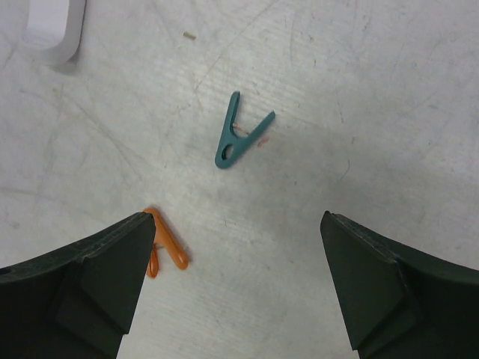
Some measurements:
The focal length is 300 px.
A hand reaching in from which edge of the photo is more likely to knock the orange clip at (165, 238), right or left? left
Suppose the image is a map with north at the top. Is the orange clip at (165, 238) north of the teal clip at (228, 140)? no
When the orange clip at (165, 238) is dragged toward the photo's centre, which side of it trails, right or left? left
